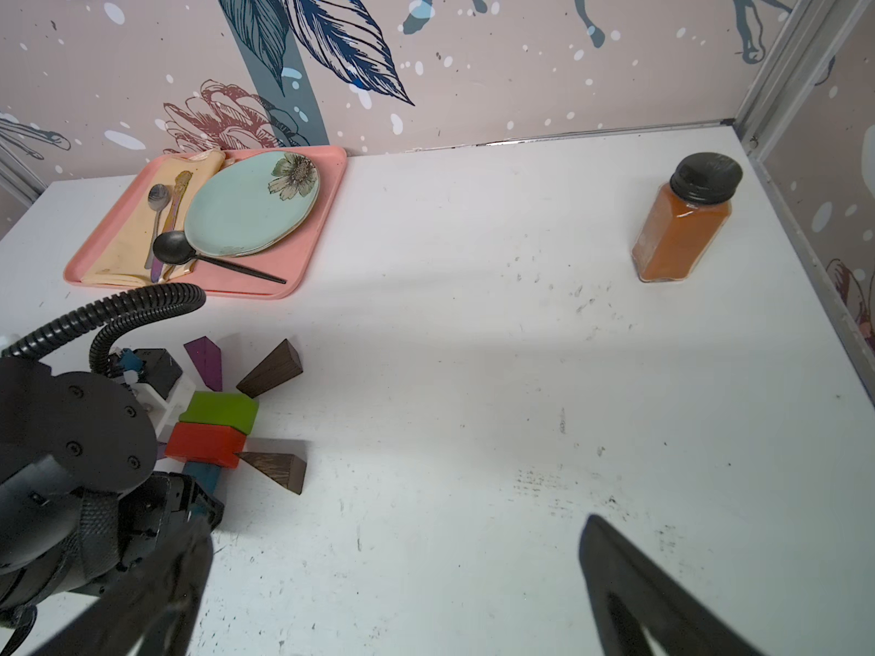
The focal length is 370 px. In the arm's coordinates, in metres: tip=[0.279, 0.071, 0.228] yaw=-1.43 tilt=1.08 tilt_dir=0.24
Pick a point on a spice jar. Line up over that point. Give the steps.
Spice jar: at (688, 215)
Spot straight below the gripper: (446, 577)
Gap right in the image ≈ 0.211 m
Gap up in the image ≈ 0.224 m
Image right, in the arm's axes = (cos(yaw), sin(yaw)) = (cos(-1.43), sin(-1.43)) = (0.140, -0.990)
Image up, in the arm's axes = (-sin(yaw), cos(yaw)) = (0.990, 0.140)
Move = gap right × image right + gap up × image up = 0.211 × (0.140, -0.990) + 0.224 × (0.990, 0.140) = (0.251, -0.178) m
New position = tip + move = (0.279, 0.071) + (0.251, -0.178) = (0.530, -0.107) m
Length of the move = √(0.251² + (-0.178)²) = 0.308 m
Lined up before moving (within 0.02 m)? 0.308 ≥ 0.02, so no
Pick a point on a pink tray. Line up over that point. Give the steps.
Pink tray: at (284, 261)
Spot straight below the gripper: (446, 577)
Gap right in the image ≈ -0.184 m
Gap up in the image ≈ 0.314 m
Image right, in the arm's axes = (cos(yaw), sin(yaw)) = (cos(-1.43), sin(-1.43)) = (0.140, -0.990)
Image up, in the arm's axes = (-sin(yaw), cos(yaw)) = (0.990, 0.140)
Move = gap right × image right + gap up × image up = -0.184 × (0.140, -0.990) + 0.314 × (0.990, 0.140) = (0.285, 0.226) m
New position = tip + move = (0.279, 0.071) + (0.285, 0.226) = (0.564, 0.297) m
Length of the move = √(0.285² + 0.226²) = 0.364 m
Lined up before moving (within 0.02 m)? 0.364 ≥ 0.02, so no
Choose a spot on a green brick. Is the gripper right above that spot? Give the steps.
Green brick: at (218, 408)
Spot straight below the gripper: (446, 577)
Gap right in the image ≈ -0.204 m
Gap up in the image ≈ 0.123 m
Image right, in the arm's axes = (cos(yaw), sin(yaw)) = (cos(-1.43), sin(-1.43)) = (0.140, -0.990)
Image up, in the arm's axes = (-sin(yaw), cos(yaw)) = (0.990, 0.140)
Move = gap right × image right + gap up × image up = -0.204 × (0.140, -0.990) + 0.123 × (0.990, 0.140) = (0.093, 0.219) m
New position = tip + move = (0.279, 0.071) + (0.093, 0.219) = (0.372, 0.290) m
Length of the move = √(0.093² + 0.219²) = 0.238 m
Lined up (within 0.02 m)? 0.238 ≥ 0.02, so no
